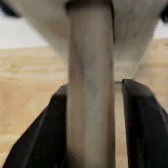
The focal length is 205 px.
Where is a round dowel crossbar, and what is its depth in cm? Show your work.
Location: (90, 42)
Edge pixels: (67, 105), (113, 105)
Apparent size = 113 − 67 = 46 px
Actual size ≈ 1.3 cm
Depth = focal length × actual size ÷ apparent size = 205 × 1.3 ÷ 46 = 5.8 cm
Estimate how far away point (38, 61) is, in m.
0.182
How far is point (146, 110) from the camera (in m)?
0.069
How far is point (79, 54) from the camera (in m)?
0.059
